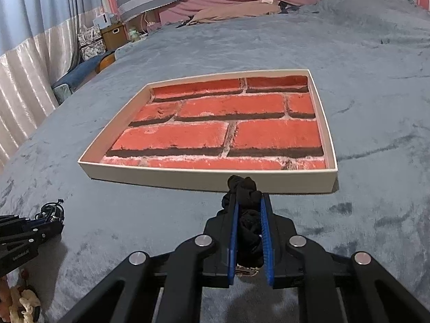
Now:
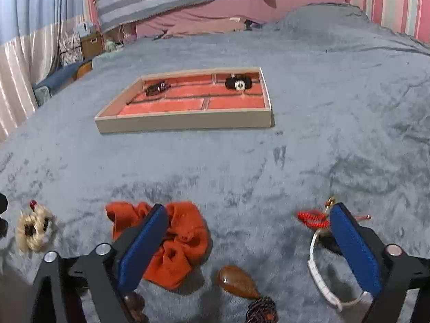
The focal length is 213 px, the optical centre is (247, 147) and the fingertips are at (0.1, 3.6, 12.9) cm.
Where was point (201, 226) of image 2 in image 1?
out of view
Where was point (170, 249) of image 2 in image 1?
out of view
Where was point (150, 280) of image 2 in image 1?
out of view
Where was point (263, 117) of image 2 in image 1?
[323, 181]
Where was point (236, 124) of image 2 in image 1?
[281, 188]
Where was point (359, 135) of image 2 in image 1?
out of view
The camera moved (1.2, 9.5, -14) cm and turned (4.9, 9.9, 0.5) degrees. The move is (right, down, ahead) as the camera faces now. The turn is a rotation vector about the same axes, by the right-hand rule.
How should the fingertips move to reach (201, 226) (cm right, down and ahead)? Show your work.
Same point in image 1: out of view, so can't triangulate
Depth by eye ≈ 18.0 cm
Right of the camera ≈ -4.1 cm
Down from the camera ≈ 7.1 cm
Offset = (right, down, depth) - fingertips = (-4.1, 7.1, 18.0) - (0.1, 3.6, 12.9) = (-4.2, 3.5, 5.1) cm
Would the fingertips close on that exact spot? no
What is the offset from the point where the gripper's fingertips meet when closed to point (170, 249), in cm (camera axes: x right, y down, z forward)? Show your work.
Same point in image 1: out of view, so can't triangulate
Depth by eye ≈ 15.2 cm
Right of the camera ≈ -6.2 cm
Down from the camera ≈ 8.3 cm
Offset = (right, down, depth) - fingertips = (-6.2, 8.3, 15.2) - (0.1, 3.6, 12.9) = (-6.3, 4.7, 2.3) cm
Would the fingertips close on that exact spot? no
